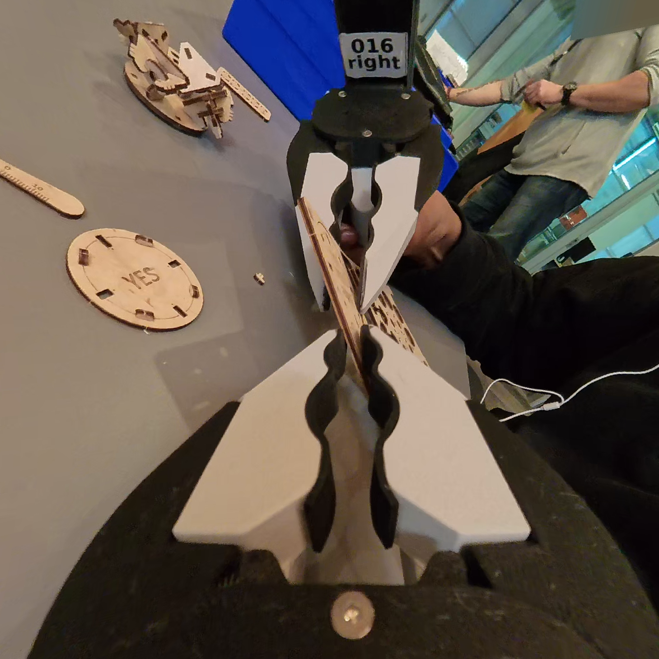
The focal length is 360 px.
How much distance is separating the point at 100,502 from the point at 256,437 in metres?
0.07

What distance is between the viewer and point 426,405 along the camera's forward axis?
0.298ft

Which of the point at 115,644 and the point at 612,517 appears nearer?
the point at 115,644

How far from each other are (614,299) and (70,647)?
16.94 inches

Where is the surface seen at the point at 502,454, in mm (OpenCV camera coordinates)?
(38, 28, 74)

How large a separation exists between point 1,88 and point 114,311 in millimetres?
119

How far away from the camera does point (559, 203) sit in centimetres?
154.1

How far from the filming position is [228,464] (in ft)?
0.25

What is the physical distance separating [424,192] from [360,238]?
61mm

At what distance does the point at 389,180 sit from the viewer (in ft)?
0.70

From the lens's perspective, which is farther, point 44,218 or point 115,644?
point 44,218

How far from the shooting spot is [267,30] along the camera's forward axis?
1.352 ft

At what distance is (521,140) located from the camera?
1675 millimetres

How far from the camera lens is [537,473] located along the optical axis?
0.229 feet

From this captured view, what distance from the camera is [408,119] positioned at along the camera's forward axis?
0.23m

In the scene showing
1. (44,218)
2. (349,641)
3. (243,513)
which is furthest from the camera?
(44,218)

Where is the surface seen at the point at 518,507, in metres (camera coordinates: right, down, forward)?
(0.036, 0.034, 0.063)

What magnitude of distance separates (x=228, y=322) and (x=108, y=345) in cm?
5.8

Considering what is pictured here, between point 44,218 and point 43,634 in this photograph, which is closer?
point 43,634

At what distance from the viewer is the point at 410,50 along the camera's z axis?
0.738ft

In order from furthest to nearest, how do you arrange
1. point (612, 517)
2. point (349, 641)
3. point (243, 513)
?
point (612, 517) > point (243, 513) > point (349, 641)

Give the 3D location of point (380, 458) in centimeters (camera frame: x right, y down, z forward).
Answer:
(1.2, 2.8, 7.6)

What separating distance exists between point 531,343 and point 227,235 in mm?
340
